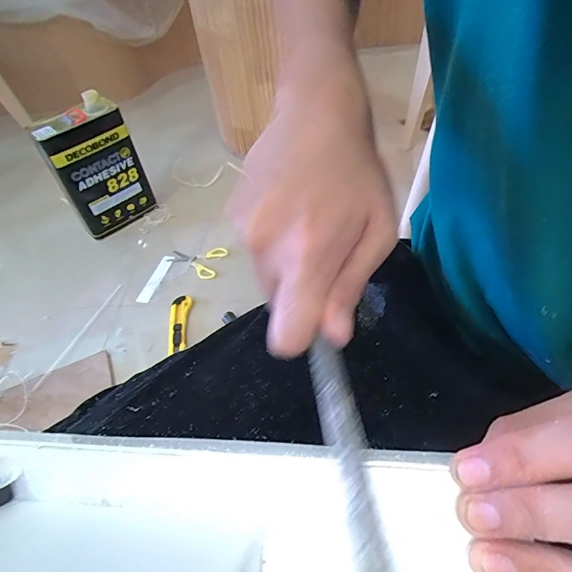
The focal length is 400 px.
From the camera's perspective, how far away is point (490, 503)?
13.0 centimetres

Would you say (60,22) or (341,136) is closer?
(341,136)

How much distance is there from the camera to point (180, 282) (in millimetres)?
787

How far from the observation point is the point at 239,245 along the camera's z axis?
833 millimetres

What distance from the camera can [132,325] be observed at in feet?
2.38

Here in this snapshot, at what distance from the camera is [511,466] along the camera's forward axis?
12.6cm

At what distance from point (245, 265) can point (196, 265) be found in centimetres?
10.4

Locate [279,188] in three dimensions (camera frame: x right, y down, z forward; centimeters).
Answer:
(-0.3, -4.5, 18.5)

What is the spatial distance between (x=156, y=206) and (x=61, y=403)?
1.656 feet

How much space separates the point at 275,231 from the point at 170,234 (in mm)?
781

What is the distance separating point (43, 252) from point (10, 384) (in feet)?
1.72

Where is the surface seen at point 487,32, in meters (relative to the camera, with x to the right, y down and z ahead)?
(0.098, -0.124, 0.196)

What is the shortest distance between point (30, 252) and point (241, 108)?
2.147 feet

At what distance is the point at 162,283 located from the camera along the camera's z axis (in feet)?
2.57

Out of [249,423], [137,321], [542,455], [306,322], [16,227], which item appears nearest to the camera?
[542,455]

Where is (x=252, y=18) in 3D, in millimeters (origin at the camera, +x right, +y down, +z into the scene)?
(-68, -543, 816)

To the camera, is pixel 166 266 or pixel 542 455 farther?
pixel 166 266

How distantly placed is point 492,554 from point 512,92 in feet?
0.62

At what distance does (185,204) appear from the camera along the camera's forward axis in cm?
98.5

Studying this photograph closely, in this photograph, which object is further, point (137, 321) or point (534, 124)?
point (137, 321)

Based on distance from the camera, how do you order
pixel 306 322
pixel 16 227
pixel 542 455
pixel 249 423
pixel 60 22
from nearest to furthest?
pixel 542 455, pixel 306 322, pixel 249 423, pixel 16 227, pixel 60 22

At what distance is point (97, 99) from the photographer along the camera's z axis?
30.88 inches

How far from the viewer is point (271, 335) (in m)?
0.18
